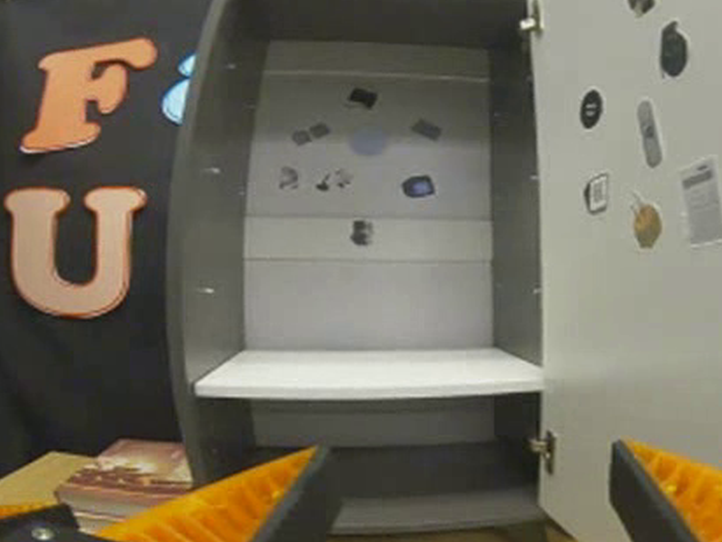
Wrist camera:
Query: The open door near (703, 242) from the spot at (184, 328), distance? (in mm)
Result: 457 millimetres
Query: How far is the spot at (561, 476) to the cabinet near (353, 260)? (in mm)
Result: 485 millimetres
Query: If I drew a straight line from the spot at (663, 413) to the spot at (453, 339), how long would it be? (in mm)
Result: 533 millimetres
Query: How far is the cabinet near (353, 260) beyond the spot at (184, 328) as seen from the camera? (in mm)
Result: 327 millimetres
